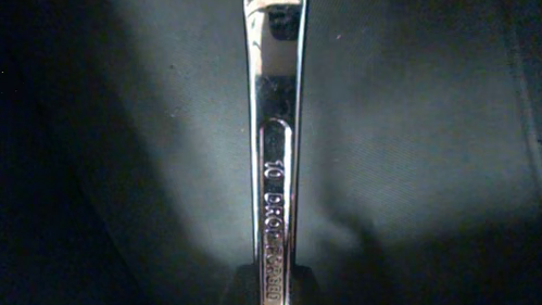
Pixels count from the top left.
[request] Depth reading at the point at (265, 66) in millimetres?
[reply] Approx. 66 millimeters
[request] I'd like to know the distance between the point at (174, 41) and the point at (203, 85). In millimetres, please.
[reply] Approx. 19 millimeters
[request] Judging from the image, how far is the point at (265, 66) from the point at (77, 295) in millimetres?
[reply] Approx. 129 millimeters
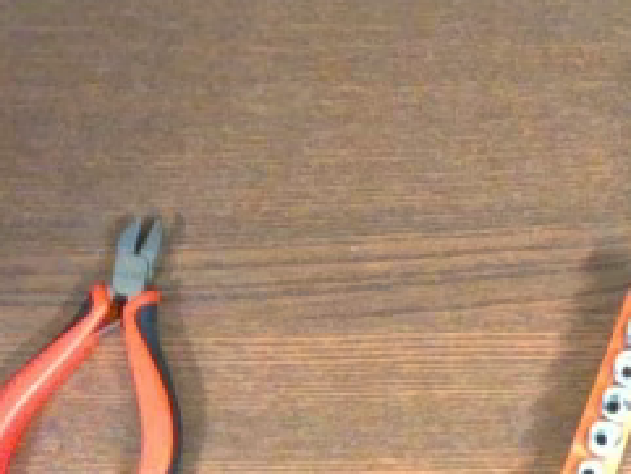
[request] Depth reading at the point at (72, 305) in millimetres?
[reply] Approx. 335 millimeters
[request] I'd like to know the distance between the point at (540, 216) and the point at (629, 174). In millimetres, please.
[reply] Approx. 41 millimeters
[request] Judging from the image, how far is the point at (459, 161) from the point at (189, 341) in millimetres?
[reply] Approx. 120 millimeters
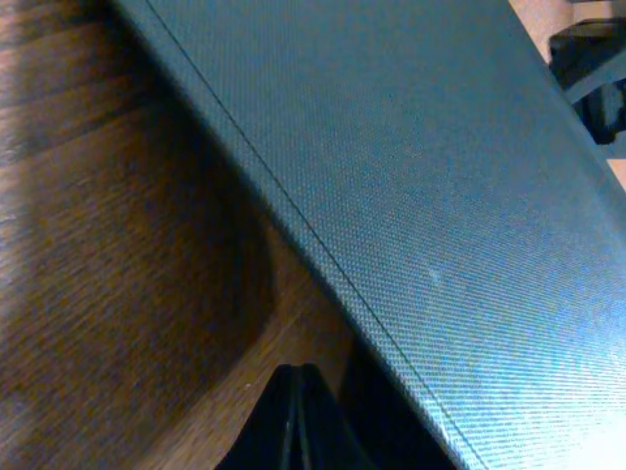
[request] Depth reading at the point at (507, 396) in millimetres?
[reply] Approx. 90 millimeters
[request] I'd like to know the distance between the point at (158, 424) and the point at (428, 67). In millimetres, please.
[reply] Approx. 114 millimeters
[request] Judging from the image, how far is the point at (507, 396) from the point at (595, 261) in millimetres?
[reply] Approx. 89 millimeters
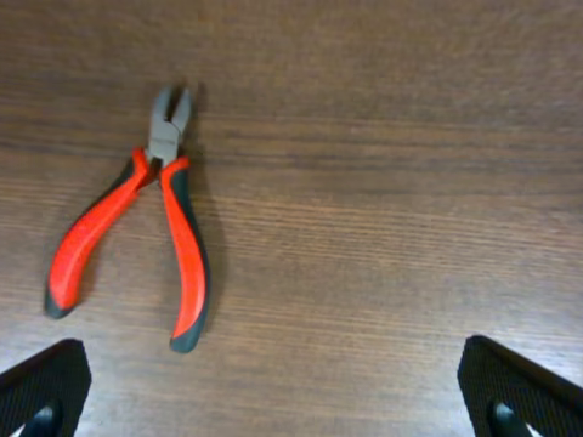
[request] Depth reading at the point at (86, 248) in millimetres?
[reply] Approx. 159 millimeters
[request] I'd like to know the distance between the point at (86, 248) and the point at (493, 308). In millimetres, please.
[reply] Approx. 176 millimeters
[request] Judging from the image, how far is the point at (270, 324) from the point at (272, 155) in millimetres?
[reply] Approx. 74 millimeters
